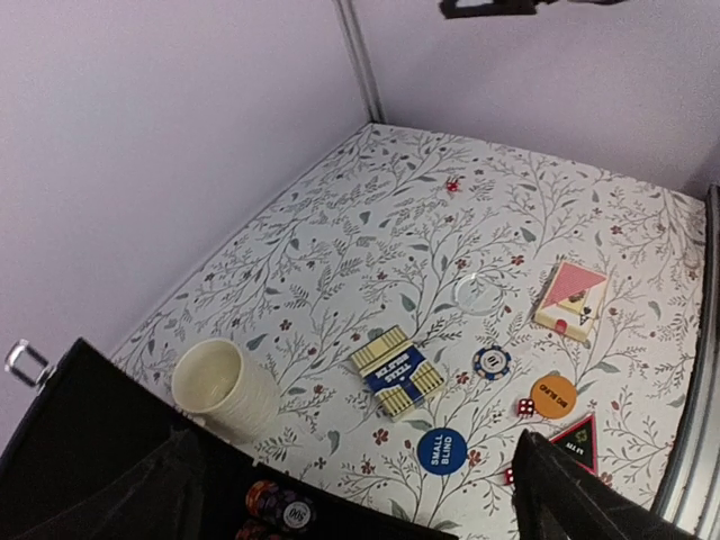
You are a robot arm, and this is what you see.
Q: What distance is the spot at pixel (x=80, y=250) from the camera at (cm)?
A: 47.3 centimetres
Q: Tell me whether the spot at pixel (x=115, y=87) is closer to the camera than the spot at pixel (x=446, y=55).
A: Yes
Q: Along the viewing direction, how far away is the spot at pixel (x=569, y=46) (cm)?
A: 48.3 centimetres
Q: If I drew a straight line from the spot at pixel (x=452, y=151) to the spot at pixel (x=59, y=447), how long would it be (cm)?
A: 71.1 centimetres
Q: i need the depth for the spot at pixel (x=452, y=151)
Answer in cm.
A: 67.6 centimetres
Q: If you measured straight from the spot at pixel (x=573, y=46) to the spot at pixel (x=115, y=87) with a ruler, what would you get (cm)?
A: 70.2 centimetres
Q: I wonder if the spot at pixel (x=573, y=46) is further away from the camera than the spot at pixel (x=59, y=447).
A: Yes
Q: In three-dimensional space, how far apart are the spot at pixel (x=446, y=55) and the spot at pixel (x=569, y=46) (cm)?
A: 24.2 centimetres
